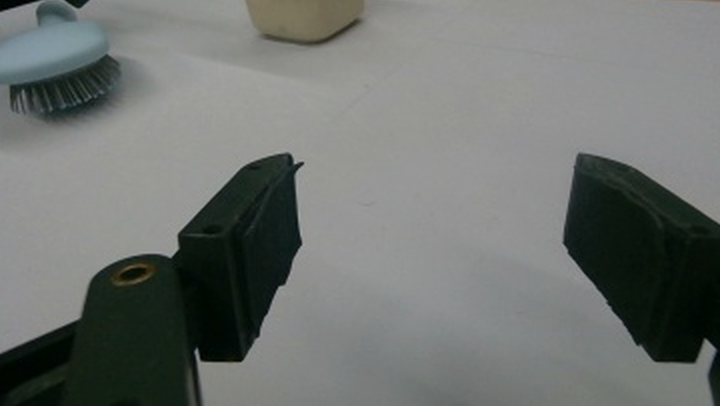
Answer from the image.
Before I pick it up, is the brush at <53, 63> wider than 3 cm? (Y/N)
Y
I'd like the distance from the camera to the brush at <53, 63>. Use centimetres.
25.0 cm
